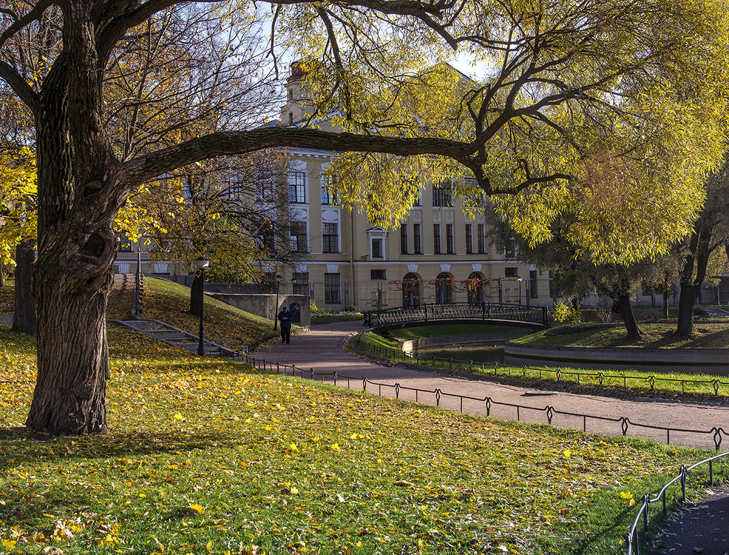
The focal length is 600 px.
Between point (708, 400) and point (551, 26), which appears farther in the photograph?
point (708, 400)

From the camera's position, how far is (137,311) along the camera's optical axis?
22234 mm

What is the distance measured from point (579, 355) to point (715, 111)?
1453cm

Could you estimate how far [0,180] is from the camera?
11.5 meters

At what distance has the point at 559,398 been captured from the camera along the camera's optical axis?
13.8 metres

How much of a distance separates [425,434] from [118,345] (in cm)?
1119

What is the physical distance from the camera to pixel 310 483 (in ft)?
19.5

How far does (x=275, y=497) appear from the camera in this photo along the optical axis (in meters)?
5.41

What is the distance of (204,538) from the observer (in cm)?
438

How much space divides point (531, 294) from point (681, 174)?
4906cm

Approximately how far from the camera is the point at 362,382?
1540cm

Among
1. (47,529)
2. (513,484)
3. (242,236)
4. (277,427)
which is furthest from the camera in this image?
(242,236)

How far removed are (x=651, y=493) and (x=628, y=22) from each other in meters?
6.92

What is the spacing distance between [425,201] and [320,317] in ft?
65.1

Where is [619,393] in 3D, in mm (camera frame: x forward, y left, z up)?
(14156, -6051, -2766)

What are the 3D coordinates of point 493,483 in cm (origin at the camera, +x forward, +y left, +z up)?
(646, -140, -224)

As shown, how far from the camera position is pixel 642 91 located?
980 centimetres

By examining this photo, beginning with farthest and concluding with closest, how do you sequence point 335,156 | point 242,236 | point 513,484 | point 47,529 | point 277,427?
point 242,236, point 335,156, point 277,427, point 513,484, point 47,529

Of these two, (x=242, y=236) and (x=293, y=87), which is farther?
(x=242, y=236)

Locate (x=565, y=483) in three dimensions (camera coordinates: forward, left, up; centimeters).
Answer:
(668, -226, -231)

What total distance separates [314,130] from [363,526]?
483 centimetres

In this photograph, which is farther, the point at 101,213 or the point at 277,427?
the point at 277,427

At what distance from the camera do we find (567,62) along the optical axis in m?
10.1
